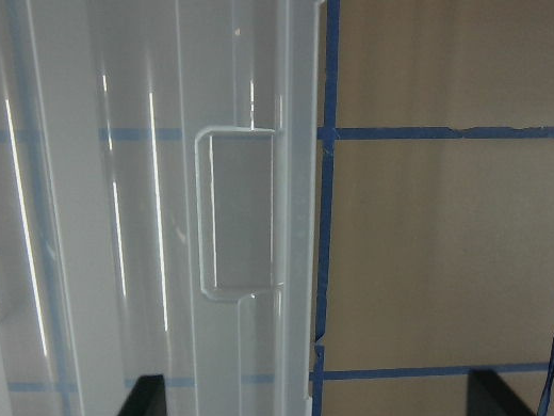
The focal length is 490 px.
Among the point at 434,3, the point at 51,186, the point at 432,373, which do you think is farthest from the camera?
the point at 432,373

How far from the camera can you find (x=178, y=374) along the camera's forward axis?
47.8 centimetres

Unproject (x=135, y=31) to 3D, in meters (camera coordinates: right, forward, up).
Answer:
(-0.109, 0.378, 0.136)

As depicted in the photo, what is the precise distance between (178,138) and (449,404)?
0.383 metres

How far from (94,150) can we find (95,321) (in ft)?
0.523

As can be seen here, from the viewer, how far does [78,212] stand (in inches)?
16.55

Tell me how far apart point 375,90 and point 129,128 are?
204mm

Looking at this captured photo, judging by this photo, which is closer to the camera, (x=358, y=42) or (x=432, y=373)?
(x=358, y=42)

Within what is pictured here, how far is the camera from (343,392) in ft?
1.629

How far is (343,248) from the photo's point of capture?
44.7 centimetres

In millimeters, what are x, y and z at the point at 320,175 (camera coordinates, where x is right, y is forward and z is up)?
(37, 425, 28)

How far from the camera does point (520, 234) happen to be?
454mm

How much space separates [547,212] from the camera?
1.472 ft

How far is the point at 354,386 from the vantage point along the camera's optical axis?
0.495 meters

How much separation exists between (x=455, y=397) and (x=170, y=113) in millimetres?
398

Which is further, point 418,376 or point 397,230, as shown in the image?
point 418,376

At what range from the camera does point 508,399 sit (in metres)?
0.125

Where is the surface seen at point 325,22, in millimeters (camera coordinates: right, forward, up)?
(38, 385, 145)

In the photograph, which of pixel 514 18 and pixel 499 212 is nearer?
pixel 514 18

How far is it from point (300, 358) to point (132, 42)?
0.272 meters

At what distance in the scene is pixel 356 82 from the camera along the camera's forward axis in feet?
1.316

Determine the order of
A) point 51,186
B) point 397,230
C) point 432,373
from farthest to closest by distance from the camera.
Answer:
1. point 432,373
2. point 397,230
3. point 51,186

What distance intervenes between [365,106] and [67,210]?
26.6 cm
